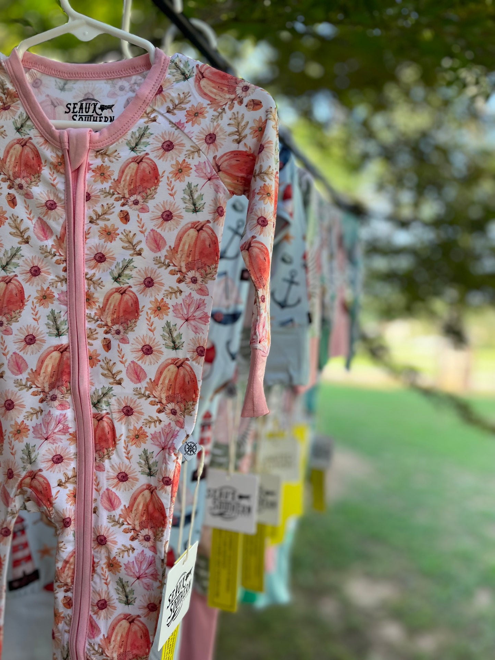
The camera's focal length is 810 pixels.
Based on the photo, the length of the long sleeve at 235,171 is estimated at 22.5cm.
Measured along its longest side, the hang tag at 177,594 is about 7.5cm.
The longest side of the pink sleeve cuff is approximately 4.3cm.
From the camera's viewpoint, the farther of the pink sleeve cuff and the tag string at 195,503 is the tag string.
Looking through the camera, the long sleeve at 235,171 is about 53.4cm away.
